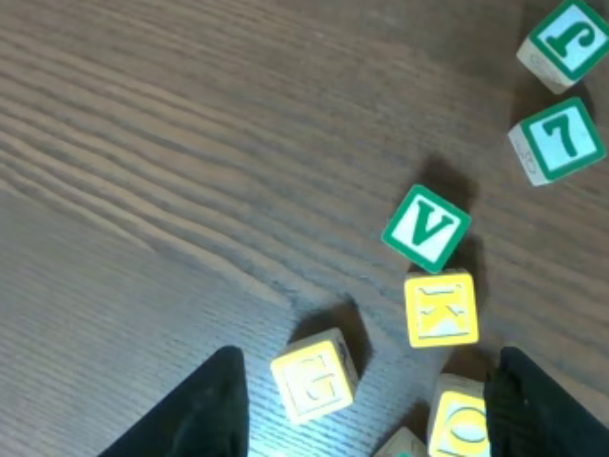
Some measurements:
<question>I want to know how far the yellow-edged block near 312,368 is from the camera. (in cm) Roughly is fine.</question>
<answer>Approx. 26 cm</answer>
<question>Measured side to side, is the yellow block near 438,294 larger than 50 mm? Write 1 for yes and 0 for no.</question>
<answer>0</answer>
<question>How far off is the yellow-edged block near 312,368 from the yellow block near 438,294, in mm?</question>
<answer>Approx. 65 mm</answer>
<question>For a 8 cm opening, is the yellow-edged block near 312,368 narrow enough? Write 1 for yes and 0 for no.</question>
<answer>1</answer>
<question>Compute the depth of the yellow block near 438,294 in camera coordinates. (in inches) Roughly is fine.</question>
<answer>Approx. 10 in</answer>
